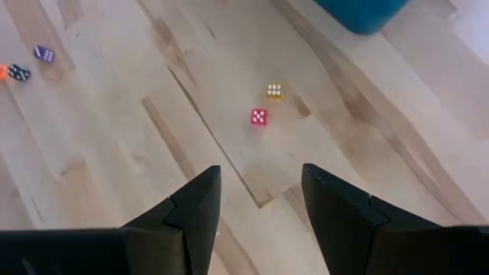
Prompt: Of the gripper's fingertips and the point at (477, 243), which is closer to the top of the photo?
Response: The gripper's fingertips are nearer the top of the photo than the point at (477, 243).

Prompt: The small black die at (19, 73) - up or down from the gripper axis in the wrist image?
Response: Go up to aim at the small black die at (19, 73).

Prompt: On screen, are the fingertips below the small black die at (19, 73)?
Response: Yes.

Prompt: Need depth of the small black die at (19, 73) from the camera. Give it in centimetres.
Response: The camera is 28.1 cm from the small black die at (19, 73).

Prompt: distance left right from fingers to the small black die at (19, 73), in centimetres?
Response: My estimate is 26.8 cm left.

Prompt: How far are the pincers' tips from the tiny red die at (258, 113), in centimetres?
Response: approx 11.8 cm

